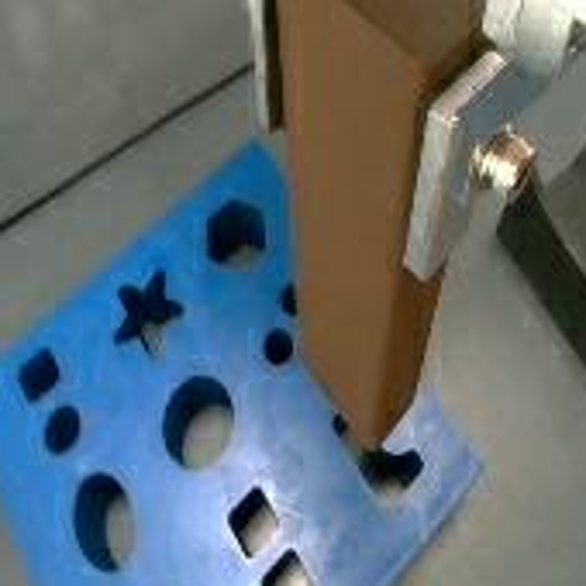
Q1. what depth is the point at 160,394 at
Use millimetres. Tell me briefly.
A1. It's about 335 mm away.

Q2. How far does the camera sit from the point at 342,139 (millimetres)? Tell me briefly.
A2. Approximately 137 mm.

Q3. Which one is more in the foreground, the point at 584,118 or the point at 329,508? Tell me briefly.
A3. The nearer one is the point at 329,508.

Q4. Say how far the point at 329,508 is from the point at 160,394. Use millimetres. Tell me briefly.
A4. Estimated: 114 mm.

